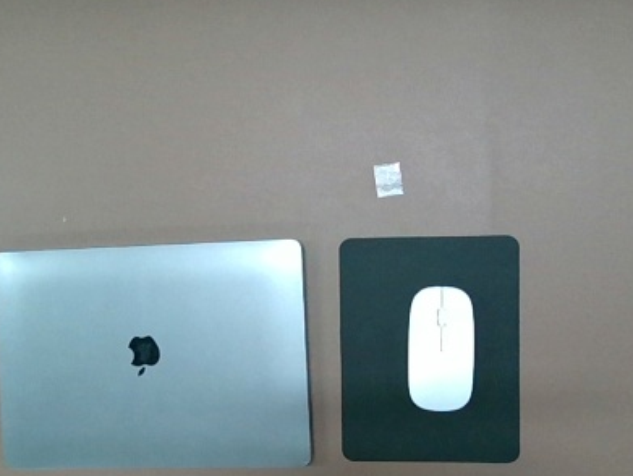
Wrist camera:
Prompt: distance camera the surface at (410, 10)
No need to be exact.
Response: 0.58 m.

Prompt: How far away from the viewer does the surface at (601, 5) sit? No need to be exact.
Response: 0.55 m.

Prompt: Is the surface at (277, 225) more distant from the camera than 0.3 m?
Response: Yes.

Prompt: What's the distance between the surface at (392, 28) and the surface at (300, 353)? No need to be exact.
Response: 0.31 m.

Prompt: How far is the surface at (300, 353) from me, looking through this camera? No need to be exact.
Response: 0.57 m.

